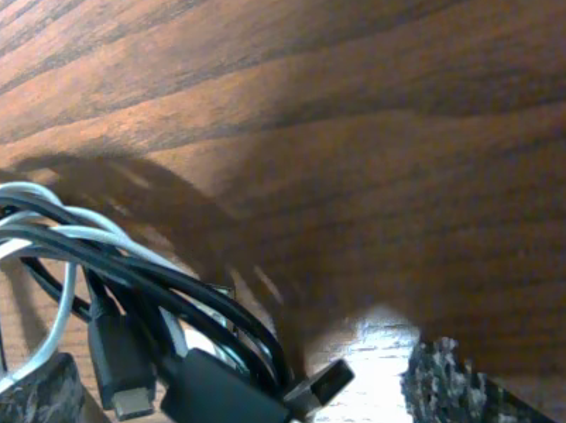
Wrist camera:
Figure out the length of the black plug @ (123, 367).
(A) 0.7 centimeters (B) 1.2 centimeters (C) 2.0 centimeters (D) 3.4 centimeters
D
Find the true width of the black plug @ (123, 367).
1.2 centimeters
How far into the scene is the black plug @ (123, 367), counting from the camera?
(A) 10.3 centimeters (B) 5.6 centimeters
A
